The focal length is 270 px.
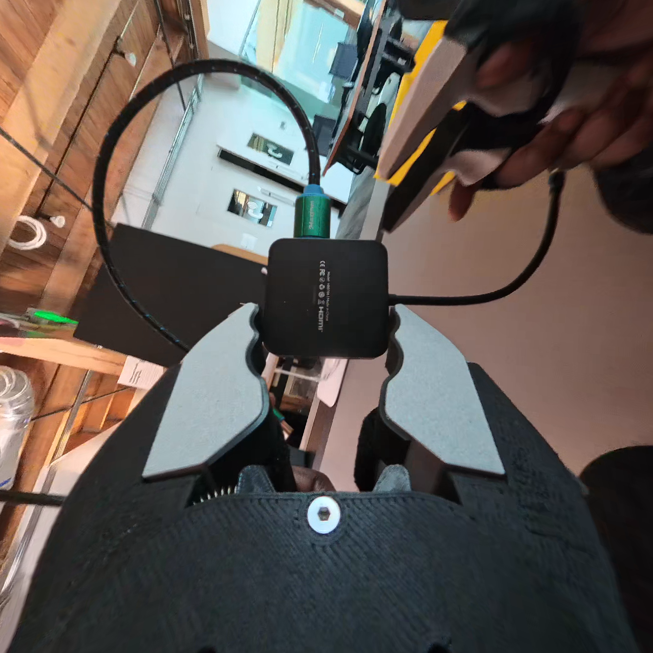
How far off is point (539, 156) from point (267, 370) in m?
0.542

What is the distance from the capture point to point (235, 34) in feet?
14.183

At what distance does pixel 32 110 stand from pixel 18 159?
0.477 metres

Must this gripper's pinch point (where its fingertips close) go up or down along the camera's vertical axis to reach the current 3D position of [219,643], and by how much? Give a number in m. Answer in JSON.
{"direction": "down", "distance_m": 0.052}

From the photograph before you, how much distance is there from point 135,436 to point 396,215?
0.176 m

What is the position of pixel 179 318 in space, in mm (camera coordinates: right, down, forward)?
(-330, -17, 614)

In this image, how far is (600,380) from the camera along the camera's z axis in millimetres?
174

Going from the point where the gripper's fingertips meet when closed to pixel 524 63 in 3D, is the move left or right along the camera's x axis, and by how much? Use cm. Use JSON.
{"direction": "right", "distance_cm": 8.5}

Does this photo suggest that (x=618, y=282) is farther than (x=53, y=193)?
No

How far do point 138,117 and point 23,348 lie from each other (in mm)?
3466

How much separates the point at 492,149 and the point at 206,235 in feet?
16.844

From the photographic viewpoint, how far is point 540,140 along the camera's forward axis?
5.61 inches

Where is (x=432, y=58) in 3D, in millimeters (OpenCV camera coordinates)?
(45, -114, 116)

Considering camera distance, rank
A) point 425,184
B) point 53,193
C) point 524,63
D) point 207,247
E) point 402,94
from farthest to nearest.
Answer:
point 53,193 > point 207,247 > point 402,94 > point 425,184 > point 524,63

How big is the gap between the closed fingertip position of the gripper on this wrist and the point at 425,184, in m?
0.107

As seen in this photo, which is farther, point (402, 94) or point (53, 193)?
point (53, 193)

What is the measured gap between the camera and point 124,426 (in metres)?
0.070

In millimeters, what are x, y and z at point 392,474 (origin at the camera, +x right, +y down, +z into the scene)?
(14, 32, 59)

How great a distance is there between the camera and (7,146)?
7.810 feet

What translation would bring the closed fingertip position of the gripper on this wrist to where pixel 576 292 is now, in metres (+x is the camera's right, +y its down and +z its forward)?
(0.186, -0.015, 0.059)

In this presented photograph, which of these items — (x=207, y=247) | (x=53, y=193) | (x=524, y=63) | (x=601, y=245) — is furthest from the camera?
(x=53, y=193)

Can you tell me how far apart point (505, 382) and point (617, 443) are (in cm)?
8.1

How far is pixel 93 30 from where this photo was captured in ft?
8.621

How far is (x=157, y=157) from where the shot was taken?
435.4cm

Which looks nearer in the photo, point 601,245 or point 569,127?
point 569,127

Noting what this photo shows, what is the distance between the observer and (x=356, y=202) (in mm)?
4409

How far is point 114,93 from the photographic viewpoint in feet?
11.585
